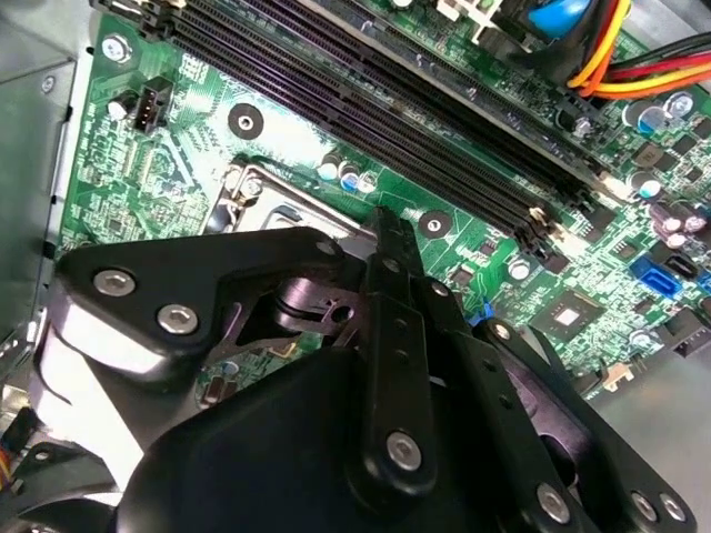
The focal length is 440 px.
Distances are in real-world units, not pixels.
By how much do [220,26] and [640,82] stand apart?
0.111 m

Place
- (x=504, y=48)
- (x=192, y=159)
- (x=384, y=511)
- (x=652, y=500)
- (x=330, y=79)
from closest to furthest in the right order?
(x=384, y=511) → (x=652, y=500) → (x=504, y=48) → (x=330, y=79) → (x=192, y=159)

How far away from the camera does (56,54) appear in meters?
0.141

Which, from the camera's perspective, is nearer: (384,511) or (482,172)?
(384,511)

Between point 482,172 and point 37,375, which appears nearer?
point 37,375

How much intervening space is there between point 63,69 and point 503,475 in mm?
169

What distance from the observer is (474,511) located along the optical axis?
67 mm

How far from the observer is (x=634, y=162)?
14.3 cm

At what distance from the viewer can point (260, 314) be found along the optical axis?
110mm

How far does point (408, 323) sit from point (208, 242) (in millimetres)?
46

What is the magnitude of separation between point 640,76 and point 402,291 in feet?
0.244

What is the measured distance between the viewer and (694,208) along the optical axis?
14.9 centimetres

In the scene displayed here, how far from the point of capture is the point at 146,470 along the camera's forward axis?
0.053 metres

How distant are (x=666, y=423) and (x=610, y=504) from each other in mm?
163

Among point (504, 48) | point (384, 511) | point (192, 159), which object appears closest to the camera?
point (384, 511)

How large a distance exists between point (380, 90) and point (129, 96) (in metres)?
0.079

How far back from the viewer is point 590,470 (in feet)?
0.293

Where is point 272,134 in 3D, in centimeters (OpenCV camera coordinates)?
(-2.8, -4.4, 14.8)

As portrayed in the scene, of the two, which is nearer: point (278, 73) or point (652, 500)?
point (652, 500)

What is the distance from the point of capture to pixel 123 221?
0.560 ft

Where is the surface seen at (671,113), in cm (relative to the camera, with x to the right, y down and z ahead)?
(9.7, -4.6, 13.3)

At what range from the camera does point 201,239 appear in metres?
0.092

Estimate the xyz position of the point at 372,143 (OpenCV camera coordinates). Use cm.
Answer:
(0.6, -3.9, 14.3)
